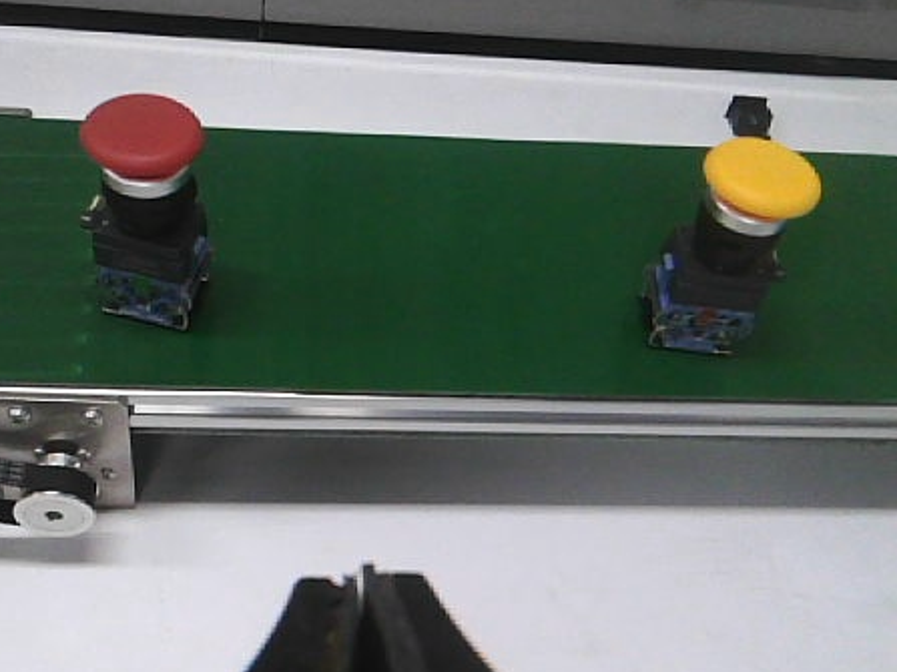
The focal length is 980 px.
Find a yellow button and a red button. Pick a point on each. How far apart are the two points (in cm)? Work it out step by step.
Yellow button: at (765, 179), depth ≈ 33.1 cm
Red button: at (141, 137), depth ≈ 31.0 cm
Gap in the image plane ≈ 20.5 cm
Depth gap = 33.1 − 31.0 = 2.1 cm
Distance = √(gap in the image plane² + depth gap²) = √(20.5² + 2.1²) = 20.6 cm
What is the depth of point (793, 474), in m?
0.437
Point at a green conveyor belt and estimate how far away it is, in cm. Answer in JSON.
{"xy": [462, 267], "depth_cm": 39.3}
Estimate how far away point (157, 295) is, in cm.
34.5
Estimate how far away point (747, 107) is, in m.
0.582
